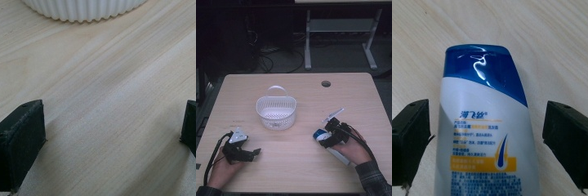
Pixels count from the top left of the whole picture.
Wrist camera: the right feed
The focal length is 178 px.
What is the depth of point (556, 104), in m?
0.087
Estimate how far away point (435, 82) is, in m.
0.137
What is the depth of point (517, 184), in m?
0.093
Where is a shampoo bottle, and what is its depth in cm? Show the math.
Position in the image: (484, 131)
Edges: (439, 120), (530, 120)
Span in the image = 530 - 439 = 91 px
Physical span ≈ 5.3 cm
Distance = focal length * physical span / span in the image = 178 * 5.3 / 91 = 10.4 cm
